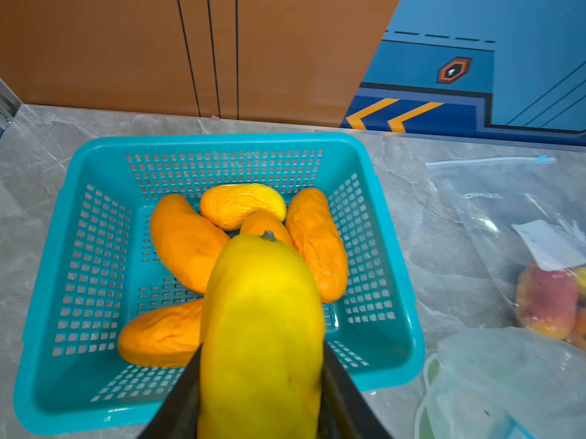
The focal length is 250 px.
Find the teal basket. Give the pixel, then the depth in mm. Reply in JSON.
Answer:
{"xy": [224, 139], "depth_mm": 292}

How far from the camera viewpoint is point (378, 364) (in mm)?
243

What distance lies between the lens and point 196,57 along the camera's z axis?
0.352m

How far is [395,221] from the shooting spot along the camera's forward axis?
0.422 metres

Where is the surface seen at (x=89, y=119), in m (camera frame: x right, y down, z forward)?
(-0.350, -0.161, 0.383)

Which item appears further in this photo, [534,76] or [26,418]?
[534,76]

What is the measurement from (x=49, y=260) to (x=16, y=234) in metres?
0.179

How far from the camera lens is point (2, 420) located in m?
0.233

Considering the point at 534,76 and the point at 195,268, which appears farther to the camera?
the point at 534,76

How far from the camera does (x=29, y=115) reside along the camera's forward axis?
1.199 feet

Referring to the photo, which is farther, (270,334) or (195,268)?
(195,268)

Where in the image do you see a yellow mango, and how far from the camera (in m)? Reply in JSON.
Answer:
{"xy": [260, 289], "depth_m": 0.082}

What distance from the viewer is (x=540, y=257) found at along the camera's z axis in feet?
1.303

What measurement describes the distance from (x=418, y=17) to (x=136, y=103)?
0.454m

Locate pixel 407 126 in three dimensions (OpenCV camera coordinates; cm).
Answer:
(22.5, -17.4, 51.9)

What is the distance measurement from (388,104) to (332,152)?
20.8 centimetres

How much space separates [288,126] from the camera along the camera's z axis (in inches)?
17.95

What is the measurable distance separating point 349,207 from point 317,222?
4.8 cm

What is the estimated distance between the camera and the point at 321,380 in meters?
0.084
